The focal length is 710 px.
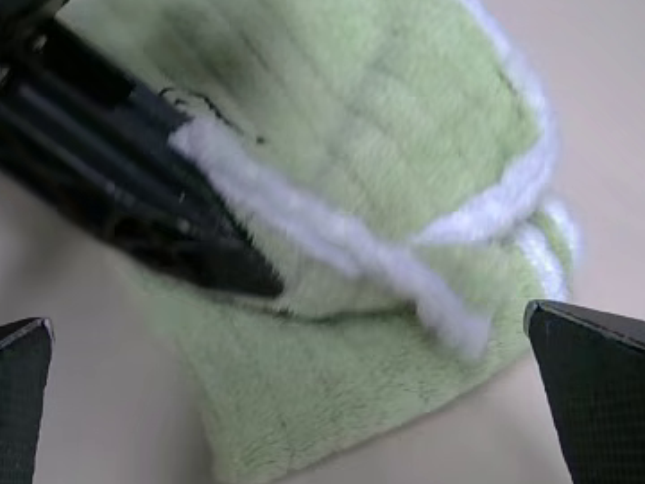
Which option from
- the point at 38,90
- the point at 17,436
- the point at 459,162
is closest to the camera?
the point at 17,436

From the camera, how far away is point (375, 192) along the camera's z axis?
0.600 feet

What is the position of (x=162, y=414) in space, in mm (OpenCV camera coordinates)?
(-35, 38, 150)

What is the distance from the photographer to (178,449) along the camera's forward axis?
14.7cm

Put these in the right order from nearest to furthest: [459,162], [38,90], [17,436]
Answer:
1. [17,436]
2. [38,90]
3. [459,162]

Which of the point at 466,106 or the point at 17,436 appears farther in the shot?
the point at 466,106

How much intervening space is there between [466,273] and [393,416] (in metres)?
0.039

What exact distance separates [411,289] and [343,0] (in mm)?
97

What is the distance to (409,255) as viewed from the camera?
0.170 metres

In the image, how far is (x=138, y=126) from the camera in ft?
0.480

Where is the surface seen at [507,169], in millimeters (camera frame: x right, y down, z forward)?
(47, -18, 190)

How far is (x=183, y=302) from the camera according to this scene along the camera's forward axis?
0.560ft

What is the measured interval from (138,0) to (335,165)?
0.086 metres

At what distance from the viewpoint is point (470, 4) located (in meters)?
0.214

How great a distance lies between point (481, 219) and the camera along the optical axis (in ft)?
0.595

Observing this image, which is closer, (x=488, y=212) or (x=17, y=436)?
(x=17, y=436)

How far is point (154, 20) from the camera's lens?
0.706 ft

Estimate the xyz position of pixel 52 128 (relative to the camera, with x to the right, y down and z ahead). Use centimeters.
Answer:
(-5.4, -2.3, 13.7)

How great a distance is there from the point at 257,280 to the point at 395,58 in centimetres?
8.6

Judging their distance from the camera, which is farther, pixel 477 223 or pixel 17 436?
pixel 477 223

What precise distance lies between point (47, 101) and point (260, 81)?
7.9 cm

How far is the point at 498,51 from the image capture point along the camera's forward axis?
8.14 inches
